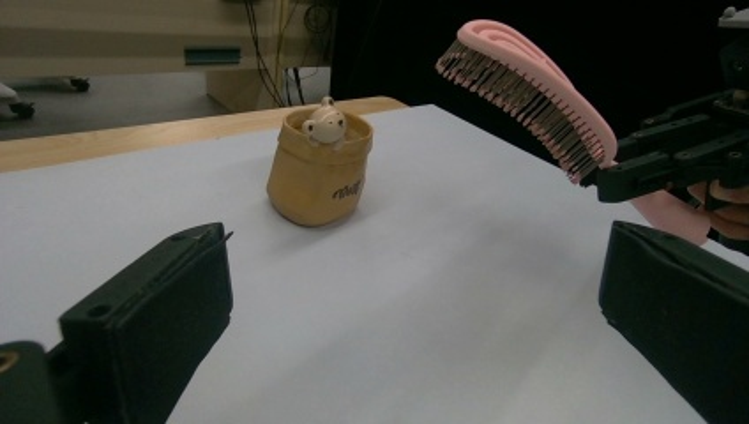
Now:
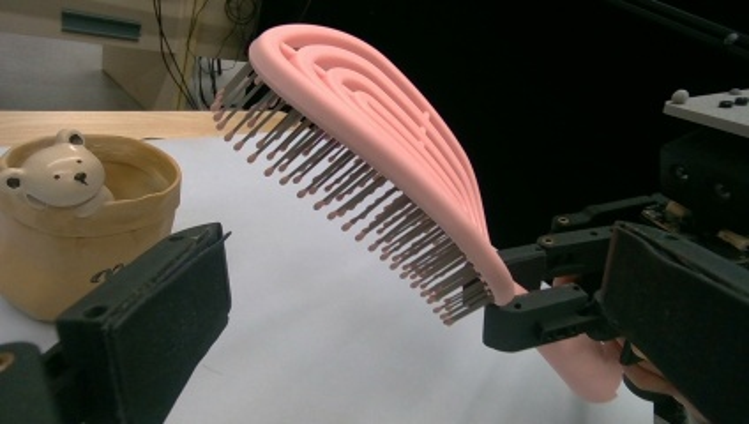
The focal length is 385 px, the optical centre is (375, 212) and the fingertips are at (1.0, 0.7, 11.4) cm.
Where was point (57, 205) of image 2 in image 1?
[325, 142]
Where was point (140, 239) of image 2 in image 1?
[356, 169]
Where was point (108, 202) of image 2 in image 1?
[345, 141]
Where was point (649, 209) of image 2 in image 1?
[718, 99]
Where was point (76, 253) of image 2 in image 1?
[328, 176]
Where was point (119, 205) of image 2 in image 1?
[350, 144]
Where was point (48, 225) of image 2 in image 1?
[317, 157]
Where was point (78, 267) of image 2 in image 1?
[328, 186]
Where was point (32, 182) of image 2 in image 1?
[318, 127]
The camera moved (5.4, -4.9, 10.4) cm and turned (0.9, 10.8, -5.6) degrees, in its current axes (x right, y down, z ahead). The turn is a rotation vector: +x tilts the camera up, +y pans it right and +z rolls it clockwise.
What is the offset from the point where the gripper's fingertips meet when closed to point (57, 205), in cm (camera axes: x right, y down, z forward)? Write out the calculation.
Match in image 1: (325, 142)
Lens distortion: small
Without the rotation = (325, 142) rotated by (-0.9, -10.8, 5.6) degrees = (256, 137)
Parallax in x = 256 - 57 = 199 px
Pixels from centre = 256 - 375 = -119 px
Depth = (focal length * move right - pixels from centre * move ahead) / parallax = (385 * 5.4 - (-119) * 10.4) / 199 = (2079 - (-1237.6)) / 199 = 3316.6 / 199 = 16.7 cm
Right of the camera: about -14.0 cm
Down from the camera: about -0.3 cm
From the fingertips = (right, down, depth) - fingertips = (-14.0, -0.3, 16.7) - (1.0, 0.7, 11.4) = (-15.0, -1.0, 5.3) cm
Is that point where the fingertips would close? no
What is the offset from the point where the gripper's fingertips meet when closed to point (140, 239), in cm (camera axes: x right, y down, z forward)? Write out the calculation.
Match in image 1: (356, 169)
Lens distortion: small
Without the rotation = (356, 169) rotated by (-0.9, -10.8, 5.6) degrees = (286, 169)
Parallax in x = 286 - 140 = 146 px
Pixels from centre = 286 - 375 = -89 px
Depth = (focal length * move right - pixels from centre * move ahead) / parallax = (385 * 5.4 - (-89) * 10.4) / 146 = (2079 - (-925.6)) / 146 = 3004.6 / 146 = 20.6 cm
Right of the camera = (x - centre x) * depth / focal length = (140 - 375) * 20.6 / 385 = -12.6 cm
Down from the camera = (y - centre y) * depth / focal length = (239 - 212) * 20.6 / 385 = 1.4 cm
From the fingertips = (right, down, depth) - fingertips = (-12.6, 1.4, 20.6) - (1.0, 0.7, 11.4) = (-13.6, 0.7, 9.2) cm
Is that point where the fingertips would close? no
